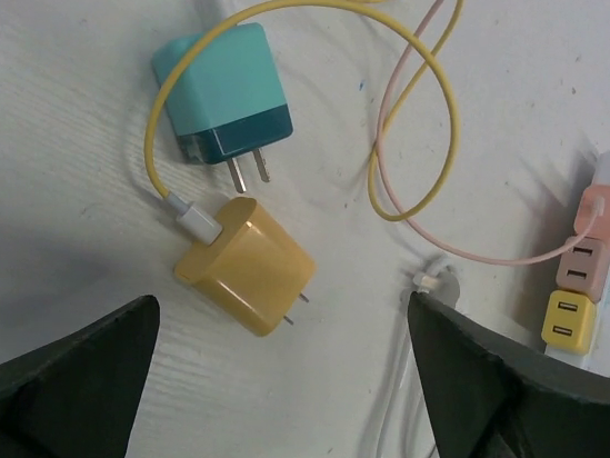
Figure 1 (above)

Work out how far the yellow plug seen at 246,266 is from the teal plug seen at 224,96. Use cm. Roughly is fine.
approx. 6 cm
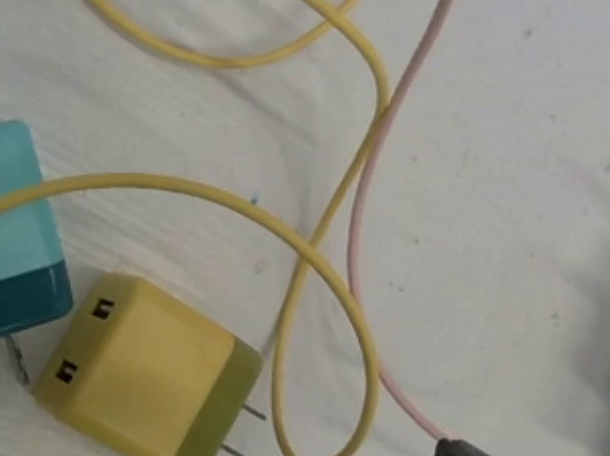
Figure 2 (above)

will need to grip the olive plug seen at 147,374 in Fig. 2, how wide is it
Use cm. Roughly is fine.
approx. 5 cm
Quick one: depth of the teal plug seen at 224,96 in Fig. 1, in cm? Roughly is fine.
approx. 16 cm
